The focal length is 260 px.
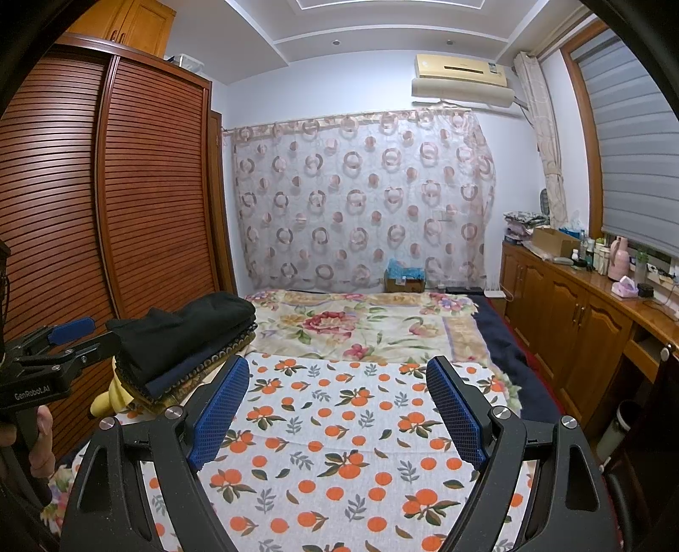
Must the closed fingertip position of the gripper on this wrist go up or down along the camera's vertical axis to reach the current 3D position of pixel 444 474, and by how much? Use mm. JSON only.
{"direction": "down", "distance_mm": 184}

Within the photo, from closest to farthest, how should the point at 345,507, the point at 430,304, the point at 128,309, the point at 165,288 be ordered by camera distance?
the point at 345,507 → the point at 128,309 → the point at 165,288 → the point at 430,304

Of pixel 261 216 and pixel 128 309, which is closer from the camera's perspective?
pixel 128 309

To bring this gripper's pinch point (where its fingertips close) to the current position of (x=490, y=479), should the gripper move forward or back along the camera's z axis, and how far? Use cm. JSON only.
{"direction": "back", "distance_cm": 8.3}

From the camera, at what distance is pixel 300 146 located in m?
1.889

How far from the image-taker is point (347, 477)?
0.829 feet

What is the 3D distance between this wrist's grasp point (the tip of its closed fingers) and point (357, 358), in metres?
0.762

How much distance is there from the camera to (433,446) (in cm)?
28.1

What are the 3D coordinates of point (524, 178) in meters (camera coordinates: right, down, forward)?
(1.538, -0.914, 1.594)

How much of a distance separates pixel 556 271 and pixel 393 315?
1007 mm

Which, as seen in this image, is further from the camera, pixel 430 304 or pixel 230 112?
pixel 230 112

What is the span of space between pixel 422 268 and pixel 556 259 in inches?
41.64

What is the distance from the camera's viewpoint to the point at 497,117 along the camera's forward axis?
148.3 cm

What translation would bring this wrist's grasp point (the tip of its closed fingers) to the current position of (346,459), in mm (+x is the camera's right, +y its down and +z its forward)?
(12, 176, 149)

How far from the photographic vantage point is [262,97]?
1818mm

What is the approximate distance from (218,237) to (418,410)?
1.340m

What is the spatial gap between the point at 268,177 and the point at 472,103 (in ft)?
5.995

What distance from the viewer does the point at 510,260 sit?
172.4cm

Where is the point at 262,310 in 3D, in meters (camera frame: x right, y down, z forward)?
(-0.377, 0.106, 1.291)

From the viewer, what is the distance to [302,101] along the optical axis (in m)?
1.779

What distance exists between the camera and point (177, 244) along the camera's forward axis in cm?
103.9

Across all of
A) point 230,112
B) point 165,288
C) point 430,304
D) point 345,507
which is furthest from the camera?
point 230,112

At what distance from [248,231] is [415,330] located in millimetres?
1740

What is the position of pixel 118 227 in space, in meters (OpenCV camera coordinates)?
(-0.805, -0.228, 0.696)

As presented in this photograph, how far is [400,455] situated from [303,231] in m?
1.985

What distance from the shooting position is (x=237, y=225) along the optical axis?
2.217 metres

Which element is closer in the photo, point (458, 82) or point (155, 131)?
point (155, 131)
